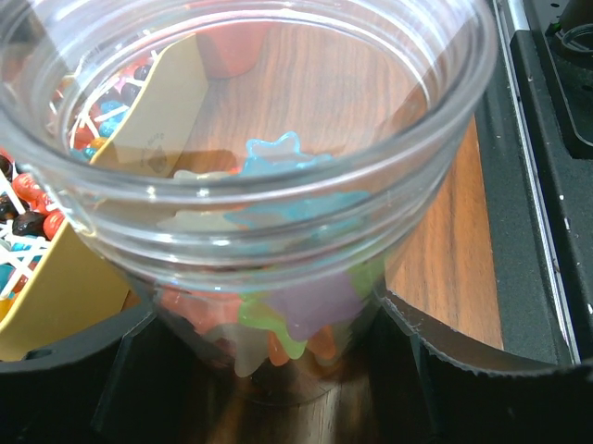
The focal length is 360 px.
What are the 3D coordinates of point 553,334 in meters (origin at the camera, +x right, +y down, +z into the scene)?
(0.111, 0.049, 0.158)

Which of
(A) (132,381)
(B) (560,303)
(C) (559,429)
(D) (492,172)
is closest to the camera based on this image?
(C) (559,429)

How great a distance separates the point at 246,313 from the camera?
51mm

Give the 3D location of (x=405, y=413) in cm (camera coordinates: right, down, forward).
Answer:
(2.5, 4.6, 8.7)

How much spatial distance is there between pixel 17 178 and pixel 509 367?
209 mm

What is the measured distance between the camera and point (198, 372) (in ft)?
0.45

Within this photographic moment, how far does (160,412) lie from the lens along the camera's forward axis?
0.10 m

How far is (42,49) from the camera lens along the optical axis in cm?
7.7

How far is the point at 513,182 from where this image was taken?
0.689 feet

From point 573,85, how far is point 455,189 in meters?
0.11

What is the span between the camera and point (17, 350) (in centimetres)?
10.1

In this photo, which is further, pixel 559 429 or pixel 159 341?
pixel 159 341

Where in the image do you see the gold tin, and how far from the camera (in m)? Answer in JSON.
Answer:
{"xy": [55, 287], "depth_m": 0.111}

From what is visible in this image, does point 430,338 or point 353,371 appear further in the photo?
point 353,371

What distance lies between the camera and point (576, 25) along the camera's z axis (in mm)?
227

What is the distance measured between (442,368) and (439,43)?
0.241 feet

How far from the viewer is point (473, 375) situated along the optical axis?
0.06 meters

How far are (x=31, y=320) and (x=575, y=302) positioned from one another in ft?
0.67
